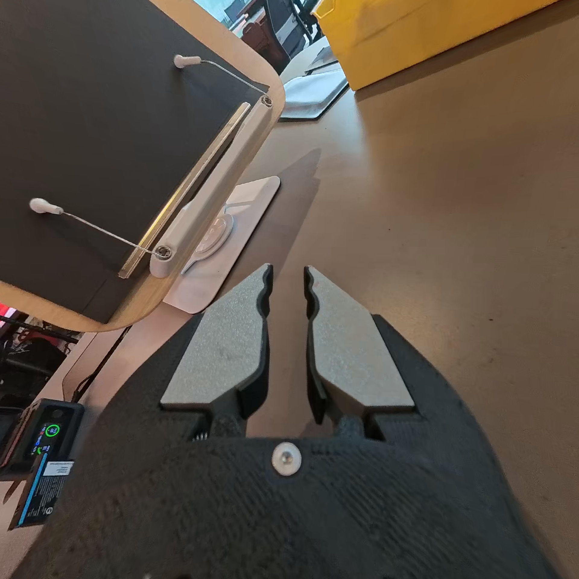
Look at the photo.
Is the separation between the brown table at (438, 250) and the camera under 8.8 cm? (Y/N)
N.
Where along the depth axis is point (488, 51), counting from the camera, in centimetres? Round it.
24 cm.
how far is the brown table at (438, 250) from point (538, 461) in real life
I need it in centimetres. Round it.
12 cm.
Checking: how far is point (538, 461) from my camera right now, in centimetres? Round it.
10 cm.
